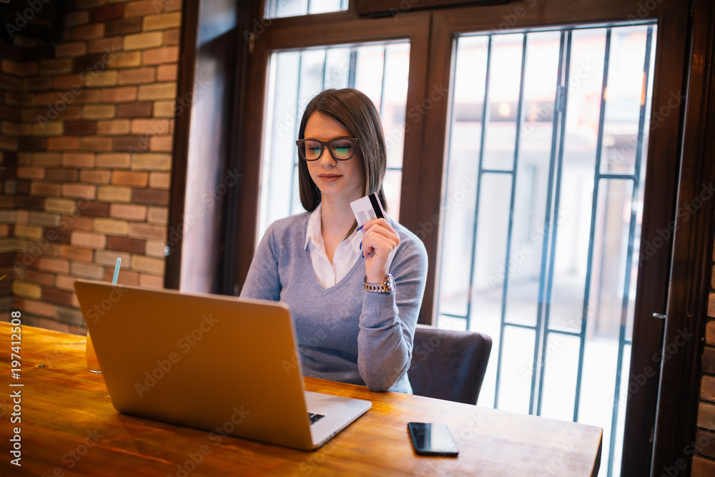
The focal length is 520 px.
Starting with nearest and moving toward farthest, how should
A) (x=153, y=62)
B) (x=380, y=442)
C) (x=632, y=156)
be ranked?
(x=380, y=442), (x=632, y=156), (x=153, y=62)

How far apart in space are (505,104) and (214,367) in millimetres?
1565

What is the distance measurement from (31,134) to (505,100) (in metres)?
2.52

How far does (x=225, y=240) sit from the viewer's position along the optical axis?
251 centimetres

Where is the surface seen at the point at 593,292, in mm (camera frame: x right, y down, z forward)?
(835, 192, 1827)

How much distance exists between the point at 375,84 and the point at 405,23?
28 centimetres

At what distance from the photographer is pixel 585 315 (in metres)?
1.84

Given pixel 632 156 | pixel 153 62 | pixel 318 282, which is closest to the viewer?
pixel 318 282

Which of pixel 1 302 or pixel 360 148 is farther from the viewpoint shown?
pixel 1 302

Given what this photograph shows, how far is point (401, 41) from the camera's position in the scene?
212cm

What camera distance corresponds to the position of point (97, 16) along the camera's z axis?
262 cm

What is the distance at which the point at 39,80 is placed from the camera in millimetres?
2814

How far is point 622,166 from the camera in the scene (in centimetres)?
178

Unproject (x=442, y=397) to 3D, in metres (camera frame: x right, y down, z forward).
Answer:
(0.24, 0.44, 1.44)

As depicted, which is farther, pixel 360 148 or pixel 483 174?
pixel 483 174

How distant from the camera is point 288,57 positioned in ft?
7.91

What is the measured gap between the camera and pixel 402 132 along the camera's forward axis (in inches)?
83.5

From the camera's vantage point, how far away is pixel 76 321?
2.64m

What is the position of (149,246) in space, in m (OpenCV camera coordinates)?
(-0.99, 0.04, 2.46)

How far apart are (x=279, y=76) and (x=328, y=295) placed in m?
1.41

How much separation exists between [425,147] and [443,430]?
1363 millimetres

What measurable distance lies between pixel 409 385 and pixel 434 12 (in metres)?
1.44
